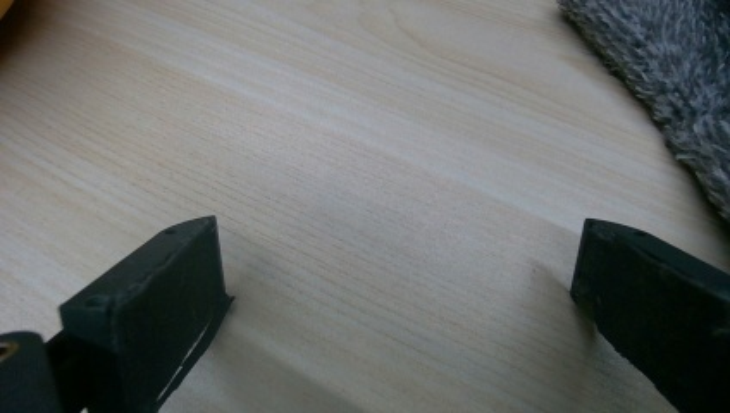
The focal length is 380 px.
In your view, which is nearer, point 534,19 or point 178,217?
point 178,217

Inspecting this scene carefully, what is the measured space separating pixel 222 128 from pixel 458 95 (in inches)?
3.18

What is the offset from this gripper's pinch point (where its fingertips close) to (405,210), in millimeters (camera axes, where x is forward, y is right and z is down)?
(-3, 3, -5)

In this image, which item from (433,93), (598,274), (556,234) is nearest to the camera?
(598,274)

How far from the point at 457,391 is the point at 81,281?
0.331 feet

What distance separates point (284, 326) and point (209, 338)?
0.019 meters

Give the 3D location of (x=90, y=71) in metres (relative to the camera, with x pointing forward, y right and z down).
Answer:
(0.135, -0.100, -0.049)

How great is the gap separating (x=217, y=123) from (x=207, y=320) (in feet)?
0.239

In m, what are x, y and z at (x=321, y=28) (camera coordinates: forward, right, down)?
(0.146, -0.017, -0.070)

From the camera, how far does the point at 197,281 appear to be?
0.226 feet

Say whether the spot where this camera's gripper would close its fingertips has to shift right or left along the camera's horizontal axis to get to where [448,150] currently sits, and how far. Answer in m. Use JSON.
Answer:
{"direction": "right", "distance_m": 0.018}

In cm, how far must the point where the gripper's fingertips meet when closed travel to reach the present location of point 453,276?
2.3

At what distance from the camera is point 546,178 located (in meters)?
0.115

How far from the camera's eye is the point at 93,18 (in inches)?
5.84

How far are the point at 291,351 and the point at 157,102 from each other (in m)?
0.097

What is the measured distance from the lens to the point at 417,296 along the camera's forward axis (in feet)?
0.320

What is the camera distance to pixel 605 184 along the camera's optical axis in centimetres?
11.4

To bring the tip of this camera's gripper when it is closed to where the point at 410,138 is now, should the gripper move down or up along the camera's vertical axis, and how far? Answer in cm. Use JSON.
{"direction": "up", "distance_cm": 2.9}

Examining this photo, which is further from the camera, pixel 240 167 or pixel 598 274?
pixel 240 167

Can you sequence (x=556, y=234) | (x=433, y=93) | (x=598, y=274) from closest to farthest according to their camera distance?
1. (x=598, y=274)
2. (x=556, y=234)
3. (x=433, y=93)

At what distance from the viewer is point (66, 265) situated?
10.1 cm

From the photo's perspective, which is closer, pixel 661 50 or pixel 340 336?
pixel 340 336

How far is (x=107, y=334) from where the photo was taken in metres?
0.049

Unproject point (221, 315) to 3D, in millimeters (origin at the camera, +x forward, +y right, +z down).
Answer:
(95, -36, 28)

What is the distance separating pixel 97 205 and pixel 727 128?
0.604 ft

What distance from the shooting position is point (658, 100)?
121mm

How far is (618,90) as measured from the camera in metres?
0.132
